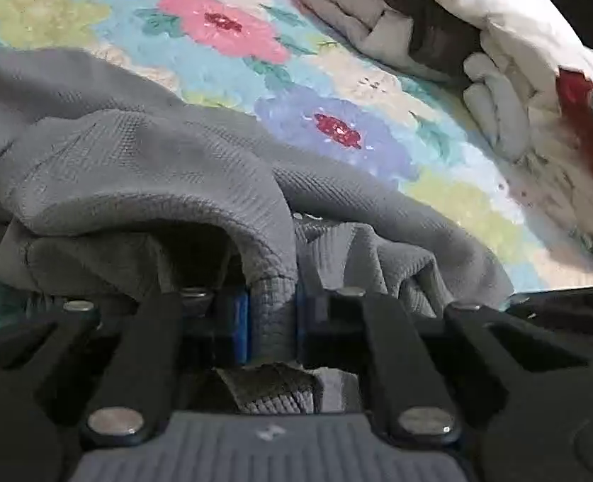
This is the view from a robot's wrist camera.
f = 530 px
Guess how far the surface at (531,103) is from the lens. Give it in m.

approx. 0.597 m

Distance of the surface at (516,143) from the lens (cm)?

approx. 60.7 cm

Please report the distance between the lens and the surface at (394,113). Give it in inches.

approx. 22.4 in

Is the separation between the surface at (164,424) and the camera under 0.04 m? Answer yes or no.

no

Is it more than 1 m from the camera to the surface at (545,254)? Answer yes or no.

no

